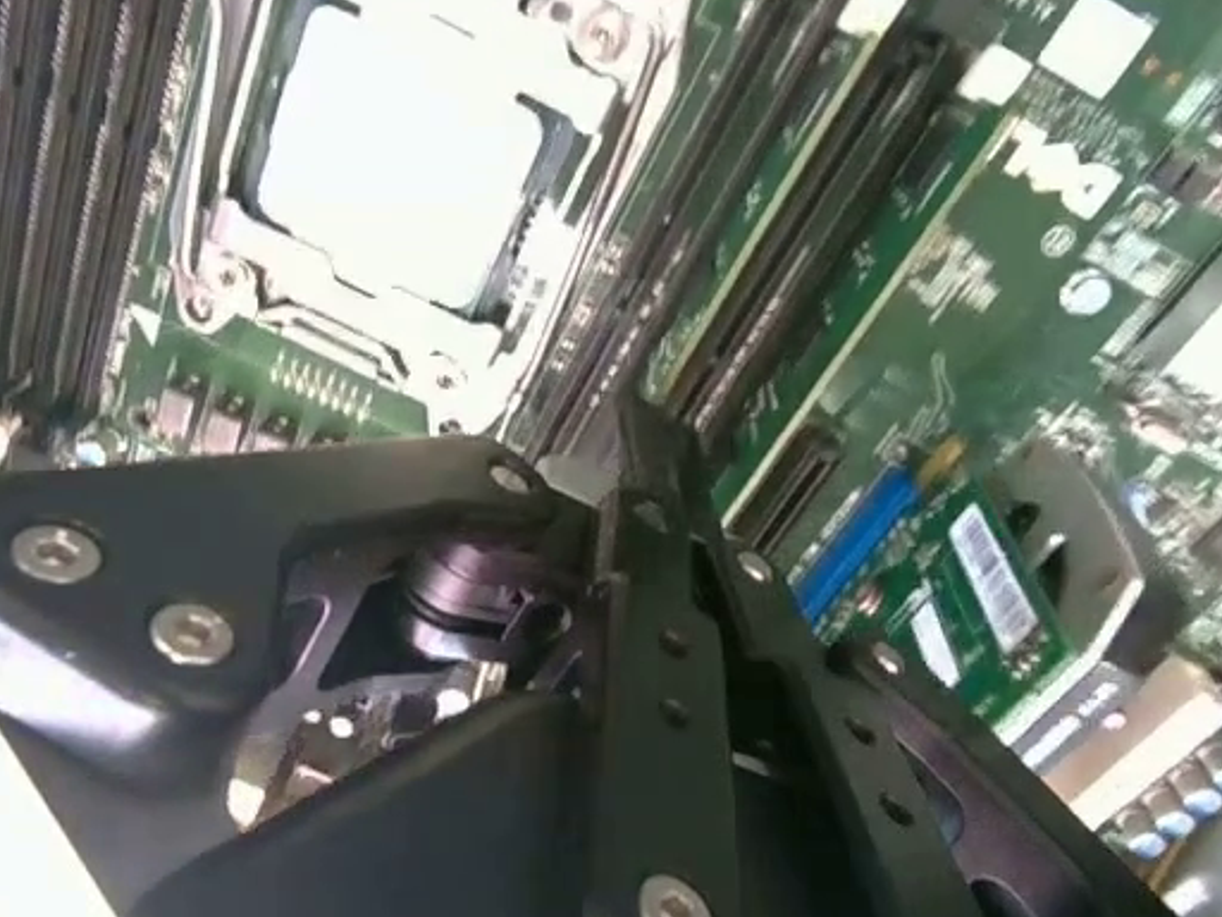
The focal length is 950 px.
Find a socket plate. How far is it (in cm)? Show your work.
Location: (416, 161)
Edges: (258, 73), (616, 205)
Size in pixels = sqrt((616 - 258)^2 + (205 - 73)^2) = 382 px
Real size ≈ 6.6 cm
Distance = focal length * real size / size in pixels = 950 * 6.6 / 382 = 16.4 cm
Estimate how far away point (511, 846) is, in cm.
7.3
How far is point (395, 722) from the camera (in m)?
0.240
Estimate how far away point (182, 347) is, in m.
0.196
